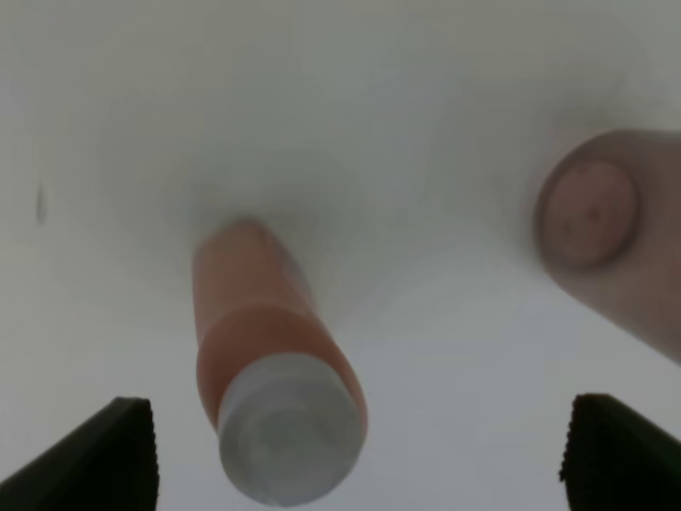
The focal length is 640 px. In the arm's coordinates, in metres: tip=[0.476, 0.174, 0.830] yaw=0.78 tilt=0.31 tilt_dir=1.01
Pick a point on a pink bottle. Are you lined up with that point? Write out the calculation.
Pink bottle: at (256, 319)
Going straight down, the gripper lands at: (364, 416)
Error right in the image ≈ -0.016 m
Error up in the image ≈ 0.011 m
Image right, in the arm's axes = (cos(yaw), sin(yaw)) = (cos(0.78), sin(0.78)) = (0.711, 0.703)
Image up, in the arm's axes = (-sin(yaw), cos(yaw)) = (-0.703, 0.711)
Move = error right × image right + error up × image up = -0.016 × (0.711, 0.703) + 0.011 × (-0.703, 0.711) = (-0.019, -0.003) m
New position = tip + move = (0.476, 0.174) + (-0.019, -0.003) = (0.457, 0.171) m
Length of the move = √((-0.019)² + (-0.003)²) = 0.019 m
Lined up (within 0.02 m)? 0.019 < 0.02, so yes
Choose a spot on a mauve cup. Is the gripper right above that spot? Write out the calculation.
Mauve cup: at (596, 225)
Going straight down, the gripper lands at: (364, 416)
Error right in the image ≈ 0.100 m
Error up in the image ≈ 0.010 m
Image right, in the arm's axes = (cos(yaw), sin(yaw)) = (cos(0.78), sin(0.78)) = (0.711, 0.703)
Image up, in the arm's axes = (-sin(yaw), cos(yaw)) = (-0.703, 0.711)
Move = error right × image right + error up × image up = 0.100 × (0.711, 0.703) + 0.010 × (-0.703, 0.711) = (0.064, 0.077) m
New position = tip + move = (0.476, 0.174) + (0.064, 0.077) = (0.540, 0.251) m
Length of the move = √(0.064² + 0.077²) = 0.100 m
Lined up (within 0.02 m)? 0.100 ≥ 0.02, so no
